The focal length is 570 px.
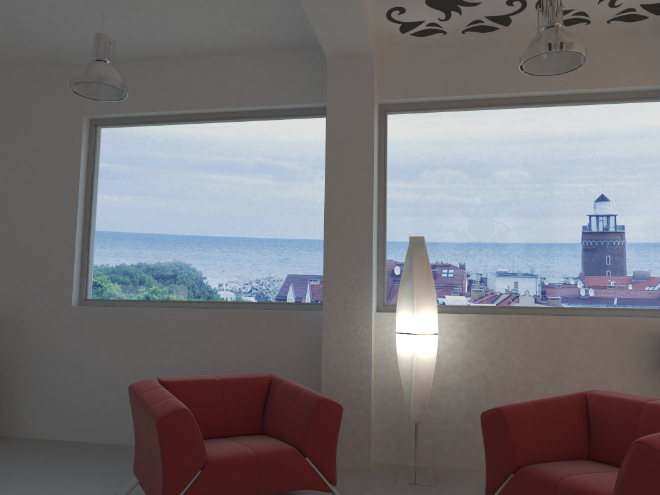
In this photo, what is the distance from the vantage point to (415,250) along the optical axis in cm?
428

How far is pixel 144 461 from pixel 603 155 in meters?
4.07

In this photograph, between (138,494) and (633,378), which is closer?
(138,494)

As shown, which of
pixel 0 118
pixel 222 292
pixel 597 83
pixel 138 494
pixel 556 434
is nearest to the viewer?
pixel 556 434

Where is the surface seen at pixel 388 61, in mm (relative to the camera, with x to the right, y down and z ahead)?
(505, -1594, 4899)

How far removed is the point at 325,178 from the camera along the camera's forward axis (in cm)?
469

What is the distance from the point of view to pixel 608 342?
4.33 metres

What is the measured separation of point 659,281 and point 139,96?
15.5 feet

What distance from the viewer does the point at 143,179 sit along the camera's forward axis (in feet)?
17.7

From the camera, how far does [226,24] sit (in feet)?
15.2

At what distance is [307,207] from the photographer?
5.04 meters

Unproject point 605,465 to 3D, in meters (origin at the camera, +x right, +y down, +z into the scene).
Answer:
(1.59, 1.26, 3.31)

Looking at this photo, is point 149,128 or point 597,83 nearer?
point 597,83

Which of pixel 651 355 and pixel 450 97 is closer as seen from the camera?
pixel 651 355

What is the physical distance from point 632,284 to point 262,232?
3.07 m

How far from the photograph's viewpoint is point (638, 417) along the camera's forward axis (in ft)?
10.7

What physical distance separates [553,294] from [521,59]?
201cm

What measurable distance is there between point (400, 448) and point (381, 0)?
345cm

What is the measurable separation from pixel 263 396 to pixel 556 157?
299cm

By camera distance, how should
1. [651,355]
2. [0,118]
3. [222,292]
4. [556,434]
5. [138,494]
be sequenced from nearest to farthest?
1. [556,434]
2. [138,494]
3. [651,355]
4. [222,292]
5. [0,118]

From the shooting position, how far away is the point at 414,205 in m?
4.86

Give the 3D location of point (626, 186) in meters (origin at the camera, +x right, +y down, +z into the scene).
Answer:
(2.36, -0.48, 4.54)

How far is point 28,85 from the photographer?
5.59 m
